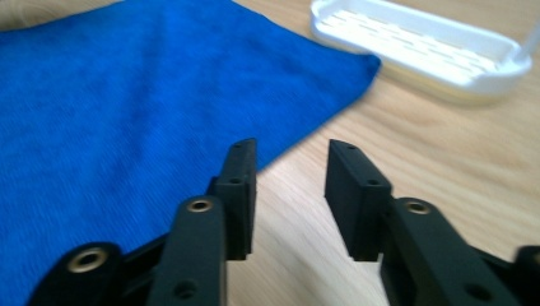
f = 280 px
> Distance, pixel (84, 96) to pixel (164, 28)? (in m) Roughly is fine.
I get 0.11 m.
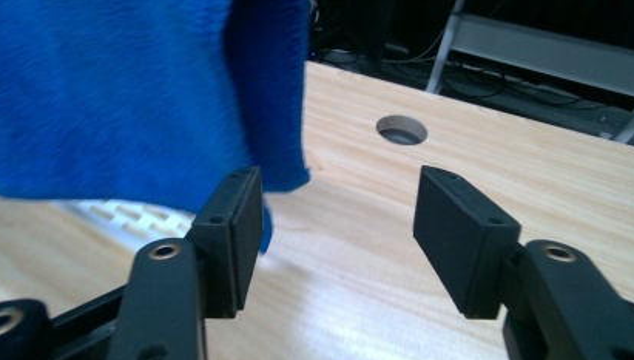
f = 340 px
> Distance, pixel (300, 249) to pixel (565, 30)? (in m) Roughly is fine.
I get 1.83 m.
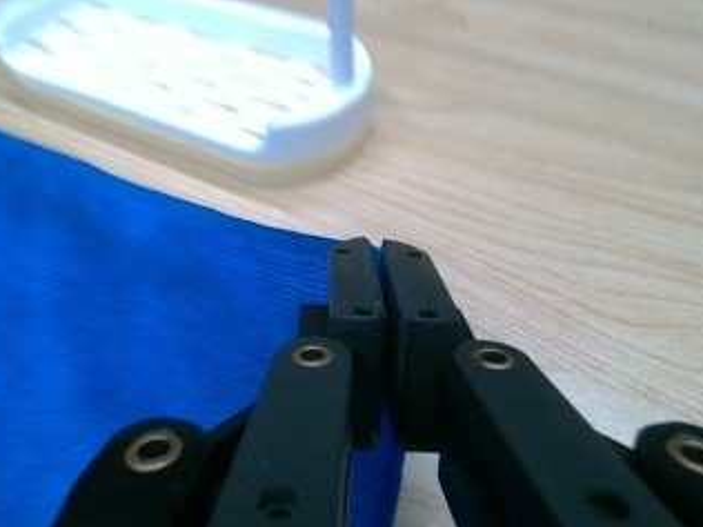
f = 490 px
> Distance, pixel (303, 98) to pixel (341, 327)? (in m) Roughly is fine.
I get 0.13 m.
